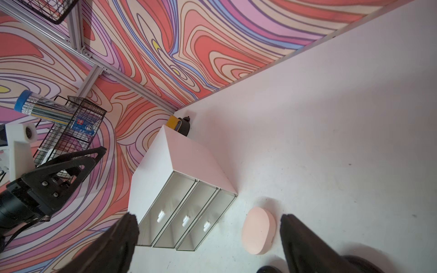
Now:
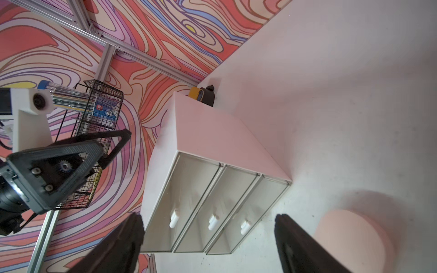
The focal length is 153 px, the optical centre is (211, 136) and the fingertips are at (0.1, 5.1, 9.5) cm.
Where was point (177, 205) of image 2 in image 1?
[163, 207]
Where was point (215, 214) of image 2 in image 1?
[187, 215]
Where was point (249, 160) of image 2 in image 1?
[213, 178]
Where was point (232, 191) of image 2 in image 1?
[199, 199]
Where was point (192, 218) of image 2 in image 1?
[172, 217]
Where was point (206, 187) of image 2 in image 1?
[184, 196]
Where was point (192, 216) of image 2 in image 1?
[172, 216]
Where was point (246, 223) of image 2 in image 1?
[208, 223]
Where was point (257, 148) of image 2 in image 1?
[218, 172]
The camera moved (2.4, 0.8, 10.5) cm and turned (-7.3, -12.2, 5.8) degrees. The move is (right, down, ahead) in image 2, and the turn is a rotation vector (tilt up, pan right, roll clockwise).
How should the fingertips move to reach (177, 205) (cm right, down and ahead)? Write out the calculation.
In image 1: (163, 207)
Lens distortion: small
Without the rotation = (163, 207) rotated by (7.3, 12.2, -5.8) degrees = (204, 185)
Parallax in x = 204 − 177 = 27 px
Pixels from centre = 204 − 211 = -7 px
Depth = (focal length × move right − pixels from centre × move ahead) ÷ parallax = (153 × 2.4 − (-7) × 10.5) ÷ 27 = (367.2 − (-73.5)) ÷ 27 = 440.7 ÷ 27 = 16.3 cm
Right of the camera ≈ -3.7 cm
Down from the camera ≈ 6.9 cm
From the fingertips = (right, down, depth) − fingertips = (-3.7, 6.9, 16.3) − (0.1, 5.1, 9.5) = (-3.8, 1.8, 6.8) cm
Between the fingers? no
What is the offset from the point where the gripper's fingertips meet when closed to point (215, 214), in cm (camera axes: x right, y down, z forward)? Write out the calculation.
In image 1: (187, 215)
Lens distortion: small, but non-square pixels can throw off triangulation
Estimated depth ≈ 18.4 cm
Right of the camera ≈ 0.4 cm
Down from the camera ≈ 8.7 cm
From the fingertips = (right, down, depth) − fingertips = (0.4, 8.7, 18.4) − (0.1, 5.1, 9.5) = (0.3, 3.6, 8.9) cm
Between the fingers? no
